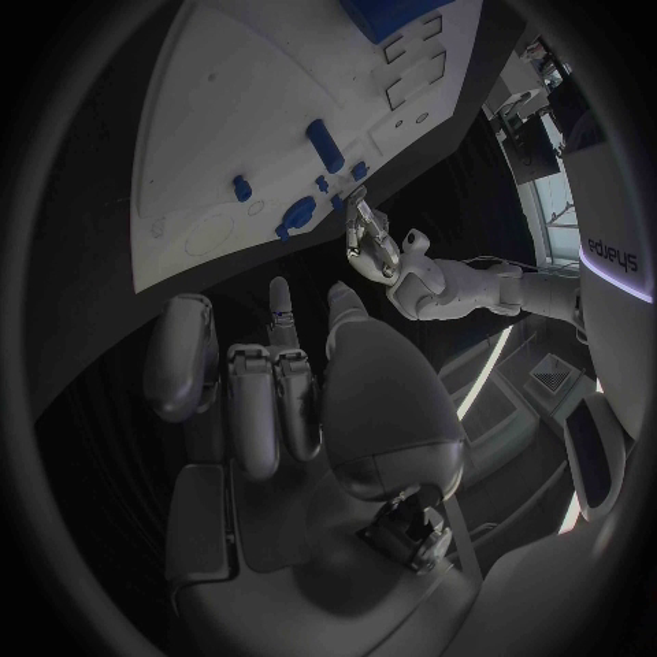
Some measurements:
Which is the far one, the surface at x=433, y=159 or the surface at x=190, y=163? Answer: surface at x=433, y=159
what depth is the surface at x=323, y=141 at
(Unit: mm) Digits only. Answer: 116
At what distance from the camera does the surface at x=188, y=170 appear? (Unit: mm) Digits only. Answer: 78
